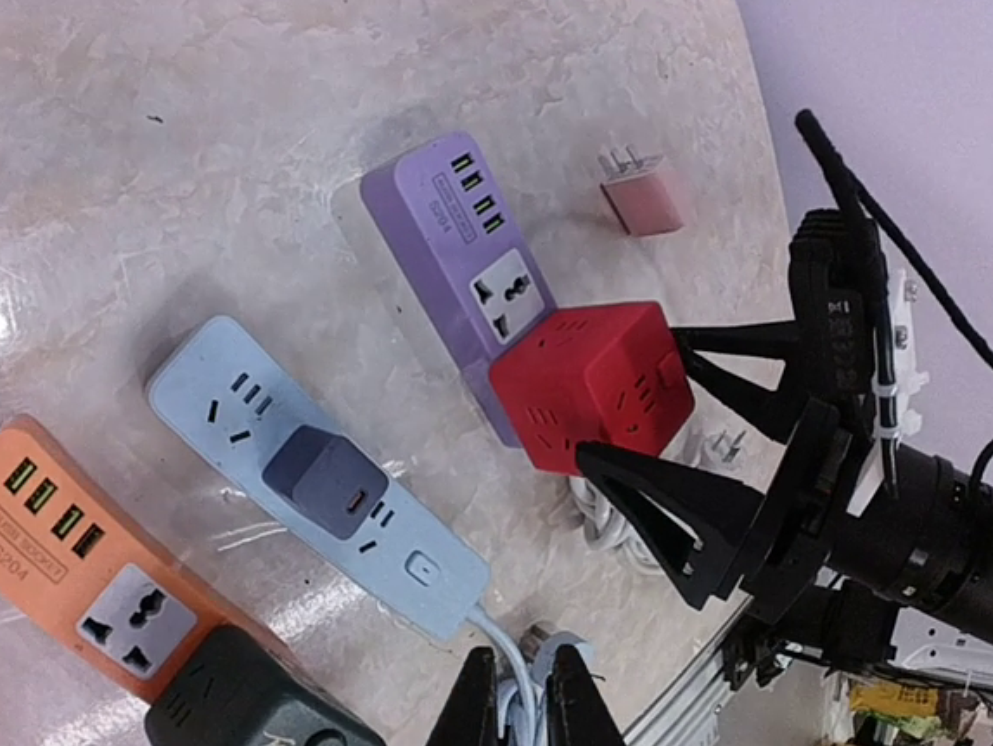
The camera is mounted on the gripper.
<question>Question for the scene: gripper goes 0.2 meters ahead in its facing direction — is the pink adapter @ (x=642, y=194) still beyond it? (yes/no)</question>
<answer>Yes.</answer>
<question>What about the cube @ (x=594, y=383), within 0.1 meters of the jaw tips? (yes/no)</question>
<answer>No.</answer>
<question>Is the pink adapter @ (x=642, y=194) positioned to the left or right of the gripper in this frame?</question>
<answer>Right.</answer>
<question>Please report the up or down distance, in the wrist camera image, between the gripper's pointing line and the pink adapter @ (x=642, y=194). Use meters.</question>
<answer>Up by 0.025 meters.</answer>
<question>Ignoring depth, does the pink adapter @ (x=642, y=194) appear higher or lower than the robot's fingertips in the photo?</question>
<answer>Higher.</answer>
